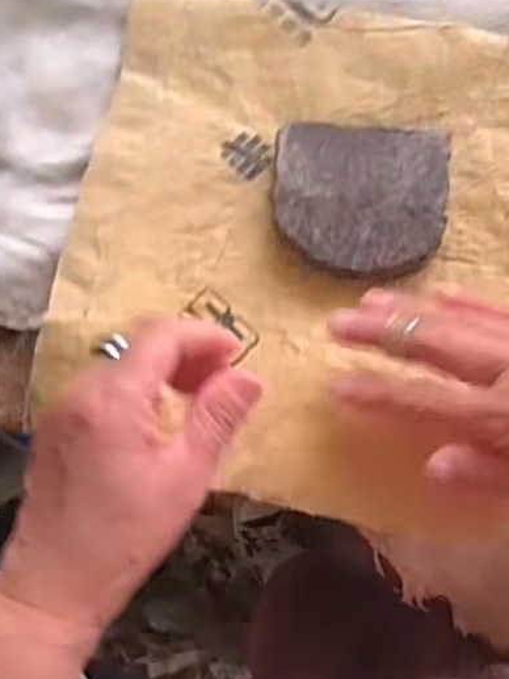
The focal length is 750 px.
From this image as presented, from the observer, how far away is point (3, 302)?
42.4cm

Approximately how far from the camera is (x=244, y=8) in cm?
43.3

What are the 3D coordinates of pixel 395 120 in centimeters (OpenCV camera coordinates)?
(7.6, -11.7, 40.6)

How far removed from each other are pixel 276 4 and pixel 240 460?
0.253 meters

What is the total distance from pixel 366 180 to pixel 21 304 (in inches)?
7.85

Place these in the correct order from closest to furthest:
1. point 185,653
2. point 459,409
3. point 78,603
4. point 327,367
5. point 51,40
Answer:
point 78,603 → point 459,409 → point 327,367 → point 51,40 → point 185,653

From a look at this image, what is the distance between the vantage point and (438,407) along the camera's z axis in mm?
312

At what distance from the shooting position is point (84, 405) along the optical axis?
0.915 ft

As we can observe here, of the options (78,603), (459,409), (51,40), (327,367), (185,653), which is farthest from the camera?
(185,653)

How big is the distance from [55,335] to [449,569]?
238 millimetres

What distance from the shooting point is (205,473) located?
0.978ft

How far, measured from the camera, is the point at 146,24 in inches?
17.25

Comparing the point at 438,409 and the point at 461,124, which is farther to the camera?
the point at 461,124

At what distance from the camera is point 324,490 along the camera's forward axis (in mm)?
363

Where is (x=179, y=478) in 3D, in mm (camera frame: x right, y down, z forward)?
(-29, 54, 291)

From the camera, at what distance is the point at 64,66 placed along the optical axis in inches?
17.72

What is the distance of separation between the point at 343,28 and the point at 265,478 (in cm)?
24.9

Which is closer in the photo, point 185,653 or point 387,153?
point 387,153

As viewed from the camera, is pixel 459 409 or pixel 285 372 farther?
pixel 285 372

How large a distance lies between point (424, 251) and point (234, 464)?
14.4 cm

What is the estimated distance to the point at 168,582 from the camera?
118.9 centimetres

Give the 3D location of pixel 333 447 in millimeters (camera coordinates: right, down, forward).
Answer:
(39, 53, 362)

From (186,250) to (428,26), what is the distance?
17.7cm
